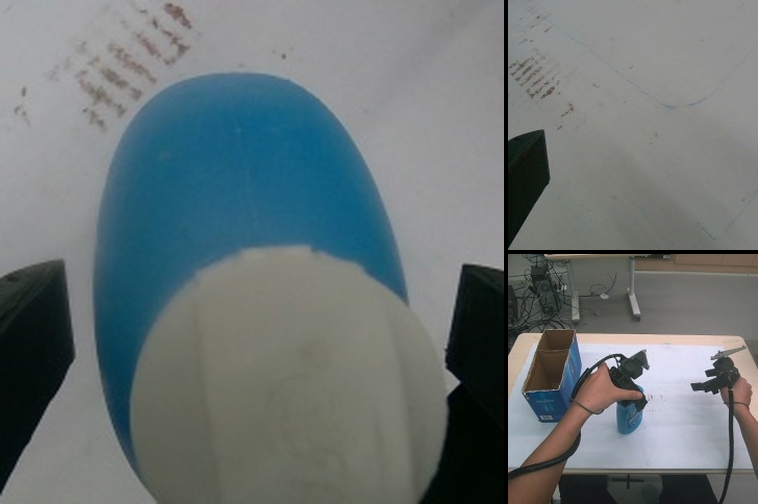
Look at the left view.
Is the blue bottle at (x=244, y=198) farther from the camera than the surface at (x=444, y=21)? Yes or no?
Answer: no
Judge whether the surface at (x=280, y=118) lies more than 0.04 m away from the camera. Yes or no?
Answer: yes
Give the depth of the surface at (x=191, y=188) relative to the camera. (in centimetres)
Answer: 6.6 cm
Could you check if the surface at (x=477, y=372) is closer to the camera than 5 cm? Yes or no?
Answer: no
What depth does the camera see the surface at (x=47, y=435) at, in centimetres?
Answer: 22.8 cm
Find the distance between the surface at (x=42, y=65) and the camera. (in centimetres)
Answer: 21.9 cm
